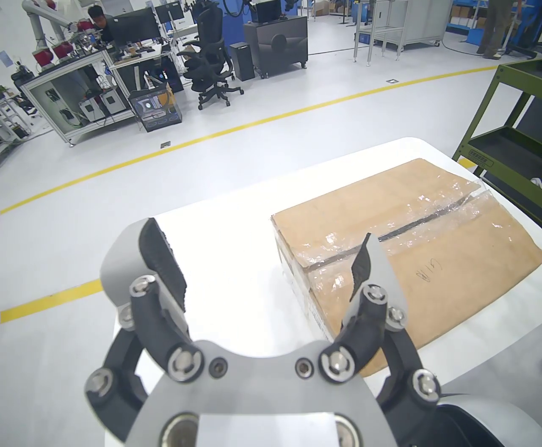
Operator: In this picture, how far from the camera is the point at (189,49)? Report lengths in centimetres.
Robot: approx. 241.1 cm
Operator: In this picture, how far from the camera is the box near (423,236)? Report lengths in centimetres.
Robot: approx. 26.7 cm
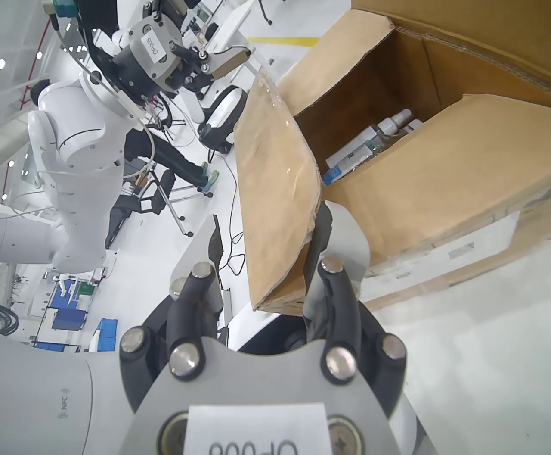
Operator: In this picture, how far from the camera is the point at (55,98)? Report lengths in centimetres.
Robot: approx. 23.6 cm
Operator: In this picture, how far from the camera is the floor near (235,254)? Report lengths in centimetres.
Robot: approx. 155.4 cm
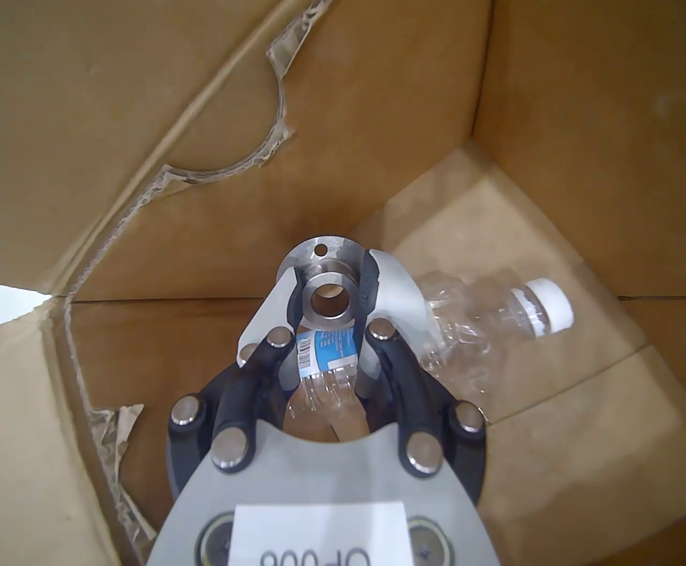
Operator: In this picture, how far from the camera is the box near (375,108)? Report lengths in centimetres.
Robot: approx. 11.9 cm
Operator: In this picture, how far from the camera is the point at (571,369)? Report lengths in centimetres.
Robot: approx. 15.2 cm
